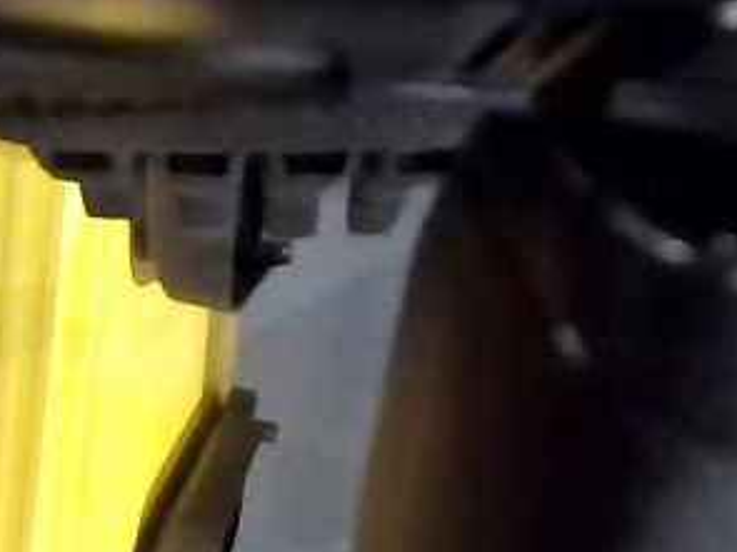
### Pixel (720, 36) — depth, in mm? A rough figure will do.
55 mm.

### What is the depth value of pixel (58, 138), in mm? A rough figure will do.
79 mm.

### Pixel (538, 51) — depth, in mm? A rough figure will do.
56 mm.

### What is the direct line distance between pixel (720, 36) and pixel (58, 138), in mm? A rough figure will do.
63 mm.

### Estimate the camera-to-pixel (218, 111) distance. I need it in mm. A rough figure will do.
70 mm.

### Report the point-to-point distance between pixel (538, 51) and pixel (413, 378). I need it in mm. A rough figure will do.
28 mm.

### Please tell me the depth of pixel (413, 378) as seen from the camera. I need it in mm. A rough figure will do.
66 mm.

